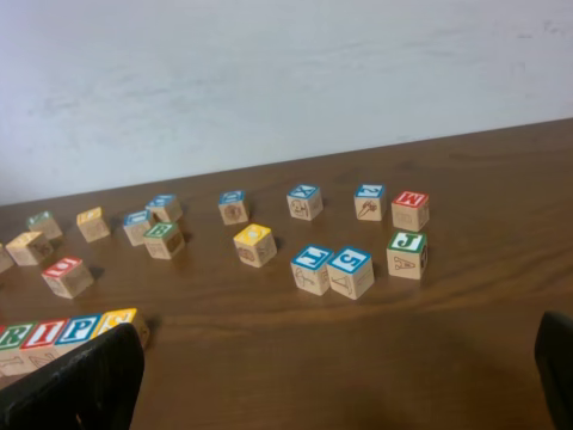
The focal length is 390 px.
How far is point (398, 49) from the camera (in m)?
0.550
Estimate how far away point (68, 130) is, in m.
0.597
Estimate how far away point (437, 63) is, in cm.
56.2
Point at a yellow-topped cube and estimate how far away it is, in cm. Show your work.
Location: (253, 240)
Endpoints: (249, 226), (262, 265)
Apparent size = sqrt((262 - 249)^2 + (265 - 226)^2) = 41 px
Real size ≈ 4.4 cm
Distance = focal length * real size / apparent size = 390 * 4.4 / 41 = 41.9 cm
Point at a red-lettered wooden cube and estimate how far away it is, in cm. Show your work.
Location: (67, 276)
Endpoints: (57, 262), (79, 293)
Apparent size = sqrt((79 - 57)^2 + (293 - 262)^2) = 38 px
Real size ≈ 4.1 cm
Distance = focal length * real size / apparent size = 390 * 4.1 / 38 = 42.1 cm
